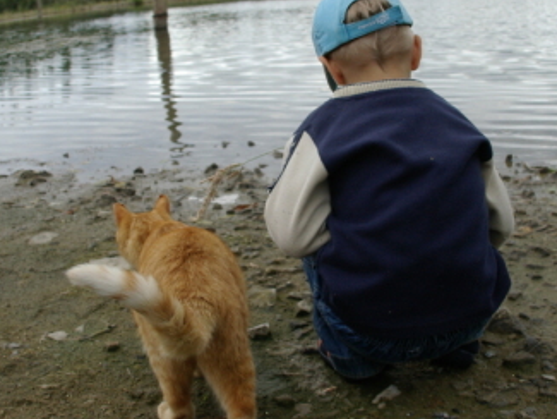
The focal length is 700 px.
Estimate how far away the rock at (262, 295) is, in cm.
377.3
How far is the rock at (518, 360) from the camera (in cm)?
296.1
